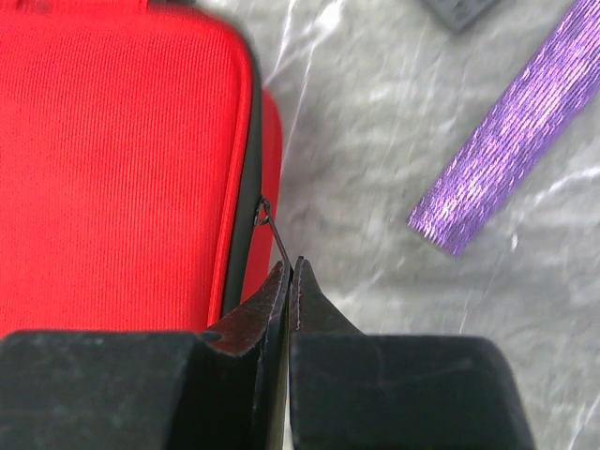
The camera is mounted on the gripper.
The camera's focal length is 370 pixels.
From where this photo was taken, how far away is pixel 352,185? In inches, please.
about 9.3 inches
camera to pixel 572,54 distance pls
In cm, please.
about 19.2 centimetres
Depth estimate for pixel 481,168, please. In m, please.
about 0.197 metres
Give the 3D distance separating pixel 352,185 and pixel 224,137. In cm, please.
about 11.3 centimetres
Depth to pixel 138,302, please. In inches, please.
about 5.9 inches
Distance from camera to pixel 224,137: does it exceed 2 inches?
yes
